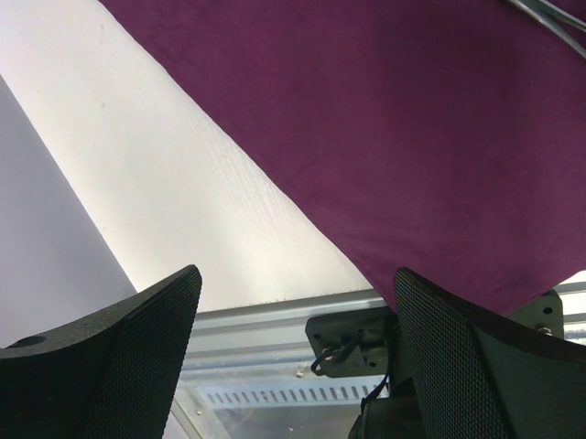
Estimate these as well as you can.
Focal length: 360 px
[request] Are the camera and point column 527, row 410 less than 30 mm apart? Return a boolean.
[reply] False
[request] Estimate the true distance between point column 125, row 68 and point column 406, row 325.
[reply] I get 244 mm.
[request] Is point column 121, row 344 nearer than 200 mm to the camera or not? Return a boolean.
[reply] True
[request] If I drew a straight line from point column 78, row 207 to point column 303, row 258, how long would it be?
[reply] About 210 mm.
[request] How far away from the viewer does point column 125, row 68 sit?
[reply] Maybe 245 mm.
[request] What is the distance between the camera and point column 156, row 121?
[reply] Close to 260 mm.
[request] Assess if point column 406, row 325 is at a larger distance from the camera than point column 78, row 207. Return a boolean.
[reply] False
